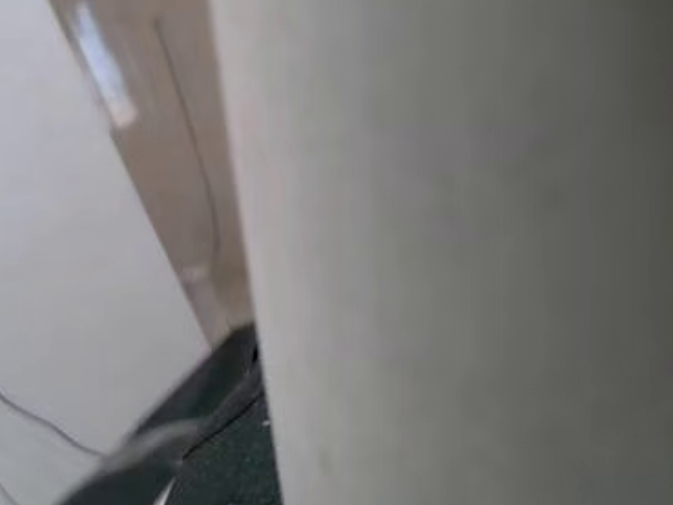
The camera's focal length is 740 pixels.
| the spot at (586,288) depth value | 45 mm. |
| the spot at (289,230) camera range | 54 mm. |
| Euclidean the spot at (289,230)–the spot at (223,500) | 30 mm. |
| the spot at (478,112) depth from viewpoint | 43 mm. |
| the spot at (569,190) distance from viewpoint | 43 mm. |
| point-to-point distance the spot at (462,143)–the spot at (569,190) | 7 mm. |
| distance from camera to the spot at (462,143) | 44 mm. |
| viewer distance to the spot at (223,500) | 70 mm. |
